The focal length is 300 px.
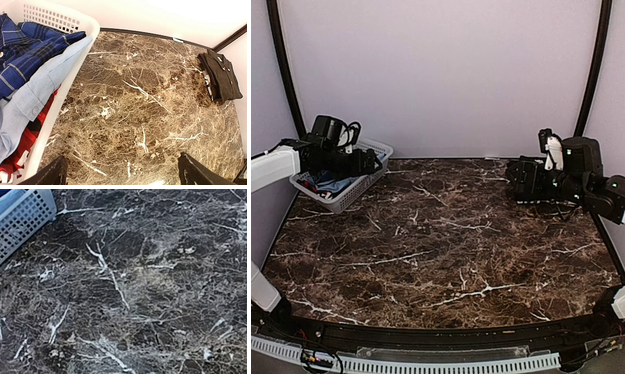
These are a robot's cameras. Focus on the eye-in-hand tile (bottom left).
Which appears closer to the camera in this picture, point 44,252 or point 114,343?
point 114,343

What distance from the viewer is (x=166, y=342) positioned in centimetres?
38.4

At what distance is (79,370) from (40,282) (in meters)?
0.198

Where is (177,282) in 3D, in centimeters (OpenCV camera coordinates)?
(7.7, 0.2, 42.7)

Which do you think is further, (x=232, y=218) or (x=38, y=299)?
(x=38, y=299)

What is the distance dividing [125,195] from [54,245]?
171 millimetres

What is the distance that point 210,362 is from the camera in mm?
347

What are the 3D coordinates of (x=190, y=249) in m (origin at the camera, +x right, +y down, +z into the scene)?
(0.100, -0.048, 0.449)

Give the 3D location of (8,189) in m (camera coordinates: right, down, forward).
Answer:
(-0.280, -0.213, 0.670)

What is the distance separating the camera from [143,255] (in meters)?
0.478

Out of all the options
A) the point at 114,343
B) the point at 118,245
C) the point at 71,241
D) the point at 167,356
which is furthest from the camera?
the point at 71,241

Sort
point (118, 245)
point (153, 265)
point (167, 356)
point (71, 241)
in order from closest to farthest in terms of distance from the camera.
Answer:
point (167, 356)
point (153, 265)
point (118, 245)
point (71, 241)

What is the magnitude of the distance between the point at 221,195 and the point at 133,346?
291 mm

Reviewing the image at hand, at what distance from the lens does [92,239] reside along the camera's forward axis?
0.545 m

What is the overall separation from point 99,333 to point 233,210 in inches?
11.16

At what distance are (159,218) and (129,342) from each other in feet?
0.731

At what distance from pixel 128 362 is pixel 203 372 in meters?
0.099

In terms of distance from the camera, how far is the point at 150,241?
48.9 centimetres

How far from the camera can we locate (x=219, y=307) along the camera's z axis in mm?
380

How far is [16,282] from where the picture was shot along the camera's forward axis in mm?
566

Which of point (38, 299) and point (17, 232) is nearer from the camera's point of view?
point (38, 299)

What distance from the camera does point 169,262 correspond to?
450mm

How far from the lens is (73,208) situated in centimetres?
62.2
